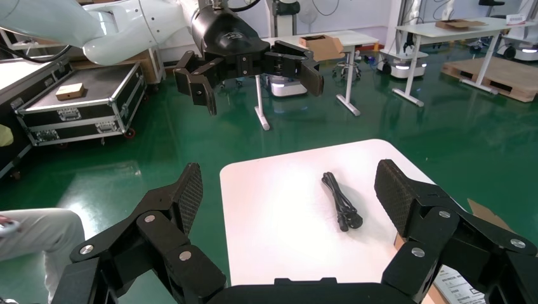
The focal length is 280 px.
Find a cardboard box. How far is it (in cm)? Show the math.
Location: (458, 25)
Edge pixels: (435, 24), (486, 24)
Span in pixels = 486 − 435 = 51 px
Real span ≈ 49.8 cm
Distance = focal length × real span ÷ span in pixels = 280 × 49.8 ÷ 51 = 273.4 cm
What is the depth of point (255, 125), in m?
2.740
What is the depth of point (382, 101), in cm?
308.9
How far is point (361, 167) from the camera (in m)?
0.869
